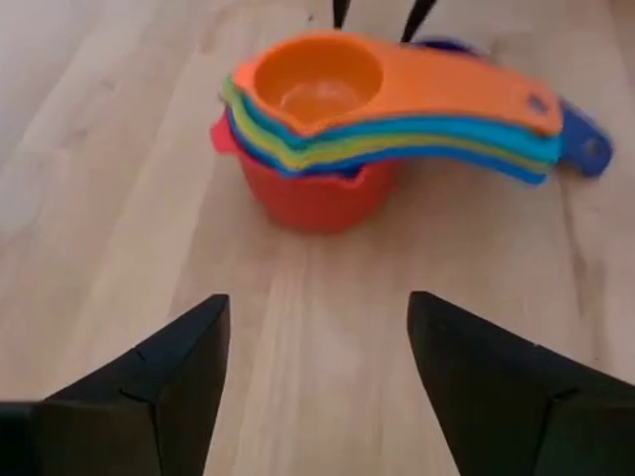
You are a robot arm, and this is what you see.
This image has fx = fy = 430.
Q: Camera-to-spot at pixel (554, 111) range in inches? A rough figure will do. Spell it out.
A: seven inches
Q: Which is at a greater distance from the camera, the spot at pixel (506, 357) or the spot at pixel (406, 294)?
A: the spot at pixel (406, 294)
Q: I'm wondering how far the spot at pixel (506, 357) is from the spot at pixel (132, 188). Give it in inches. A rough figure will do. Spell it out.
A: nine inches
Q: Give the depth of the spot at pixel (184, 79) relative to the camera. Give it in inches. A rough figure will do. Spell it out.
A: twelve inches
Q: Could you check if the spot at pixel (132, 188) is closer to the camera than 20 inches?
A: yes
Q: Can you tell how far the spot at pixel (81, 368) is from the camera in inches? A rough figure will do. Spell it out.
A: eight inches
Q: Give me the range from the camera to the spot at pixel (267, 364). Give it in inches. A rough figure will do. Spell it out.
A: seven inches
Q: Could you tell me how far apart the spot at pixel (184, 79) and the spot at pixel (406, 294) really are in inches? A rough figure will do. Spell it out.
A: eight inches
